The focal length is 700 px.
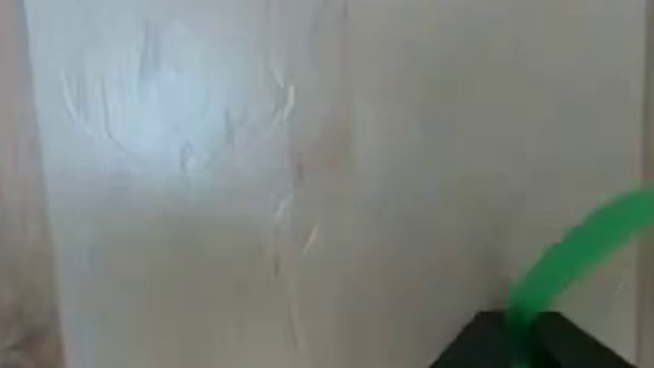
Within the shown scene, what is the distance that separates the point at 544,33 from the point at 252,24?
0.128 feet

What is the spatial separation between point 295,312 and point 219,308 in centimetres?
1.0

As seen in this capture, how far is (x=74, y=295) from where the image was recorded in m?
0.104

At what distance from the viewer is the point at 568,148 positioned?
3.74 inches

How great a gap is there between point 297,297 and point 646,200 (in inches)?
2.04

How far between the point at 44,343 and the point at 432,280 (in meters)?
0.055

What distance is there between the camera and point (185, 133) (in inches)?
3.91

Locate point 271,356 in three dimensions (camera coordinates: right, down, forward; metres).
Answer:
(-0.008, 0.025, 0.103)

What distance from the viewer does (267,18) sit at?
96 millimetres

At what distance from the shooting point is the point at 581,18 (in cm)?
9.3

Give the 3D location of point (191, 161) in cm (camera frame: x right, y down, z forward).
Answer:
(-1.8, -0.3, 10.0)

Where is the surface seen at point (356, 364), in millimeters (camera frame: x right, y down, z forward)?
(4, 26, 102)

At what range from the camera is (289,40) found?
9.6 centimetres

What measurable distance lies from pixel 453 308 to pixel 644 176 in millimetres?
33

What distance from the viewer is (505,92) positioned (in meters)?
0.095

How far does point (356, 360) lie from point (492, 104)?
0.041 metres

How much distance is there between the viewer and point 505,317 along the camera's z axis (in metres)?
0.098

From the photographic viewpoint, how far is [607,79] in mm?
93
